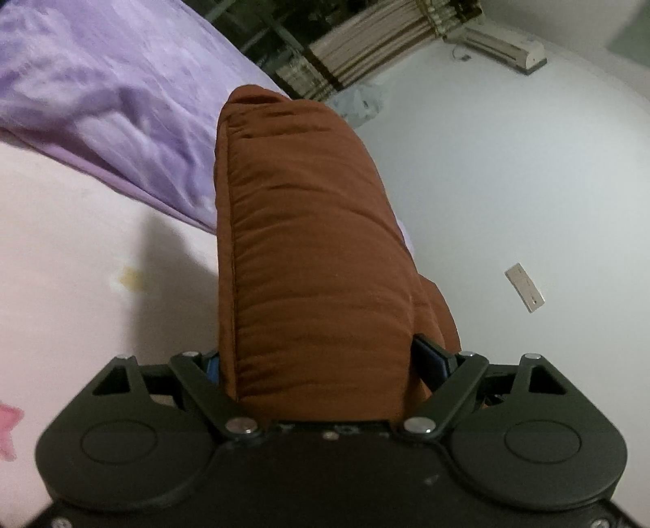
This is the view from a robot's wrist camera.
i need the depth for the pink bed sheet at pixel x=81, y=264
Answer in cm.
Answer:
About 17.9 centimetres.
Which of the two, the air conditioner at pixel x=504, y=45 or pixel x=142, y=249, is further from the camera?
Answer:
The air conditioner at pixel x=504, y=45.
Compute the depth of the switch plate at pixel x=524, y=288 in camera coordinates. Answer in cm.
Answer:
About 127.6 centimetres.
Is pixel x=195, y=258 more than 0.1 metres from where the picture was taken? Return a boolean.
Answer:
True
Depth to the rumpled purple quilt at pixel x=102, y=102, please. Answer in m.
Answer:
About 0.200 metres.
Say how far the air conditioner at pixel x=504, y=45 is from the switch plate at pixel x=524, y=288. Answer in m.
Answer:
About 1.928 metres.
